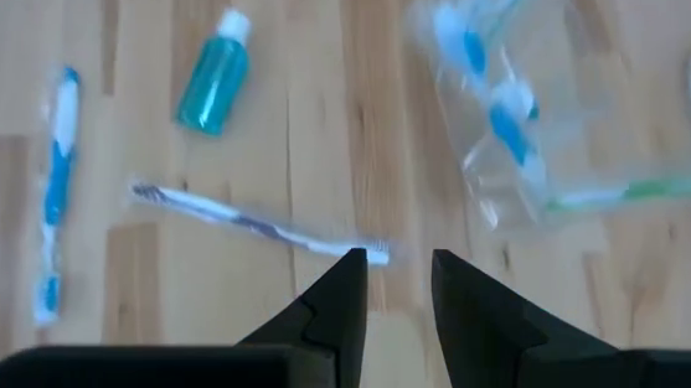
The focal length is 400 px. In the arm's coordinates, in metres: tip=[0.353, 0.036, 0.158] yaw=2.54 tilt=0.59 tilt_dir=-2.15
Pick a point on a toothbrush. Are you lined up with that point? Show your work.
Toothbrush: pixel (67, 101)
Where the gripper would land: (380, 280)
Offset right in the image ≈ -0.233 m
Offset up in the image ≈ 0.130 m
Image right, in the arm's axes = (cos(yaw), sin(yaw)) = (cos(2.54), sin(2.54)) = (-0.824, 0.566)
Image up, in the arm's axes = (-sin(yaw), cos(yaw)) = (-0.566, -0.824)
Move = offset right × image right + offset up × image up = -0.233 × (-0.824, 0.566) + 0.130 × (-0.566, -0.824) = (0.118, -0.239) m
Target = tip + move = (0.353, 0.036) + (0.118, -0.239) = (0.471, -0.203) m
Length of the move = √(0.118² + (-0.239)²) = 0.267 m
Lined up (within 0.02 m)? 0.267 ≥ 0.02, so no
